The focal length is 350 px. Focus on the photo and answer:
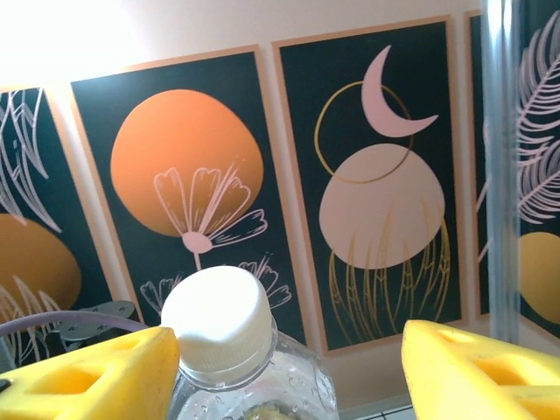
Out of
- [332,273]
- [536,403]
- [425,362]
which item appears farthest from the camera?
[332,273]

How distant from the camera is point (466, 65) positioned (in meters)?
0.633

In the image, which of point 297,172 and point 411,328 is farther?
point 297,172

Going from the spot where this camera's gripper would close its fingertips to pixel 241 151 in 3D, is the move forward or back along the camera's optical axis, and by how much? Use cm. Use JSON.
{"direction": "forward", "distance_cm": 52.5}

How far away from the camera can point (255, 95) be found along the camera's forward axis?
1.969ft

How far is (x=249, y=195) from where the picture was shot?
64.0 cm

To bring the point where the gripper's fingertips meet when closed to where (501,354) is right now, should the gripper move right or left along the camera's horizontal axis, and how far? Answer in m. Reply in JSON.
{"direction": "right", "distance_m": 0.043}

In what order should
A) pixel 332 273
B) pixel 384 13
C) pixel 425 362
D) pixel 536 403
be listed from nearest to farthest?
1. pixel 536 403
2. pixel 425 362
3. pixel 384 13
4. pixel 332 273

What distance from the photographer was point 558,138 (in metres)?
0.564

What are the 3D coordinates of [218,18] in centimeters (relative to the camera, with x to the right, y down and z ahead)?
(-10.1, -32.1, 56.6)

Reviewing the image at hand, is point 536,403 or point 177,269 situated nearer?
point 536,403

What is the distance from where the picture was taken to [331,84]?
613 millimetres

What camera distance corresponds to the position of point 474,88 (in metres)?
0.645

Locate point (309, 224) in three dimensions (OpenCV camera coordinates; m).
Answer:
(0.057, 0.021, 0.670)

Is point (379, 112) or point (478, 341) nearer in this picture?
point (478, 341)

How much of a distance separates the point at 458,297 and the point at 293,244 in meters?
0.391

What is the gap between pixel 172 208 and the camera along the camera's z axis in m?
0.626

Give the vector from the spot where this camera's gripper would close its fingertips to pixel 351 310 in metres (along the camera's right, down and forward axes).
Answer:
(0.148, 0.168, 0.631)

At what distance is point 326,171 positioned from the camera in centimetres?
64.9

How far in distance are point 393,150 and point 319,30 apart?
252 millimetres

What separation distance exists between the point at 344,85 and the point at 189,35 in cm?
27.7

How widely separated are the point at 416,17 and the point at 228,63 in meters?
0.343

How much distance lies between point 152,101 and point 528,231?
735 millimetres

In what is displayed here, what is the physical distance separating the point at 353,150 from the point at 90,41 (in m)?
0.477

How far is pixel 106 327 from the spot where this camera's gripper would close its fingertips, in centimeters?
22.1

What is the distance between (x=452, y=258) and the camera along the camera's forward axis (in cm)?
72.4

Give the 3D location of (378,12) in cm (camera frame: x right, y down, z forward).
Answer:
(17.2, -35.0, 59.7)
